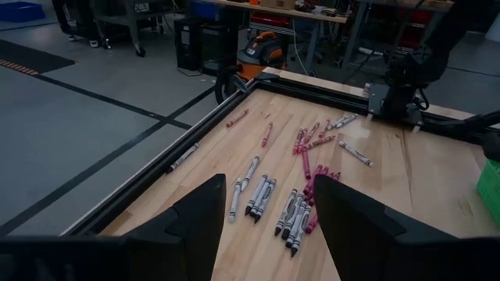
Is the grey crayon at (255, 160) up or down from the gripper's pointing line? It's down.
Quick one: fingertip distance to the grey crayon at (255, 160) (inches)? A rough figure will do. 14 inches from the fingertips.
